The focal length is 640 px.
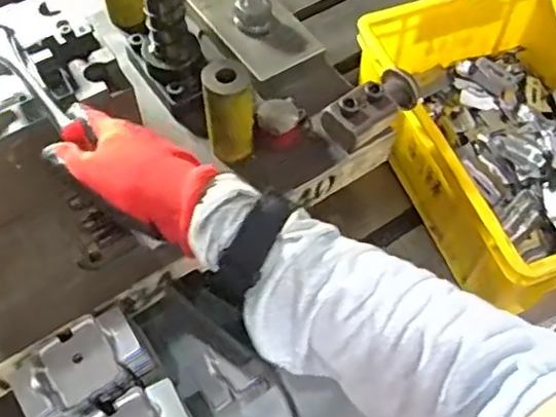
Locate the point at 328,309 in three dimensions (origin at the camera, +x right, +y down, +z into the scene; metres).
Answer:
(0.029, 0.056, 0.366)

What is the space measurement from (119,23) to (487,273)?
1.521ft

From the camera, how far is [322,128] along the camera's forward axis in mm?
616

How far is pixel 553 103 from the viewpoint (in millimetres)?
748

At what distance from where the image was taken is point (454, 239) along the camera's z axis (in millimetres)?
674

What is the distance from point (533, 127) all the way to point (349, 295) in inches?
15.67

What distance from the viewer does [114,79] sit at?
529mm

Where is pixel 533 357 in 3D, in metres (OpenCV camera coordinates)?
(0.133, 0.077, 0.336)

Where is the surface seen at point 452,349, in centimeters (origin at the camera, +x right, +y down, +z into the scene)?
(9.3, 7.4, 34.2)

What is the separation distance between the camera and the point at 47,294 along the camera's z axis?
535 millimetres

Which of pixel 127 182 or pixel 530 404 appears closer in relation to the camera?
pixel 530 404

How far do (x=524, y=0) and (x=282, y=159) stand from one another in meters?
0.415

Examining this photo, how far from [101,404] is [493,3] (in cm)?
60.6

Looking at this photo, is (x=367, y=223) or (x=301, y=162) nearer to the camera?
(x=301, y=162)

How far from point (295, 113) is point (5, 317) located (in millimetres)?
296

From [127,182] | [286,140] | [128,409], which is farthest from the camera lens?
[286,140]

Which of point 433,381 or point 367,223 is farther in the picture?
point 367,223

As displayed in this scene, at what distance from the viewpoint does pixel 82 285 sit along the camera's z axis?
21.24 inches

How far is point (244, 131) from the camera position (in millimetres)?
564

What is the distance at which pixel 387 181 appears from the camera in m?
0.732

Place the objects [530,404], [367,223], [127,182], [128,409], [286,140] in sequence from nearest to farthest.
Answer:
[530,404] → [127,182] → [128,409] → [286,140] → [367,223]

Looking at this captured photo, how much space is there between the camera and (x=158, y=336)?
1.951ft

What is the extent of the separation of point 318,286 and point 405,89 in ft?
0.984
